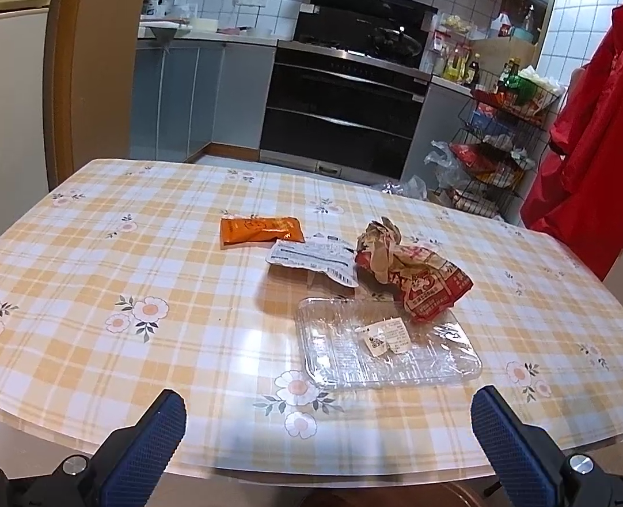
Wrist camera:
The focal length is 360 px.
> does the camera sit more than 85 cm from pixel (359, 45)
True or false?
true
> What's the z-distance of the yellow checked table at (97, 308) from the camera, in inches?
12.7 in
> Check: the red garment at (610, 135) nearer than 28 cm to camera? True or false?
false
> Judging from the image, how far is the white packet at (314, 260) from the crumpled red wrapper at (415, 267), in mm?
117 mm
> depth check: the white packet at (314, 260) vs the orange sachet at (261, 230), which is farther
the orange sachet
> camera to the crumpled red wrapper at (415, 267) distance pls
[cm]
38.4 cm
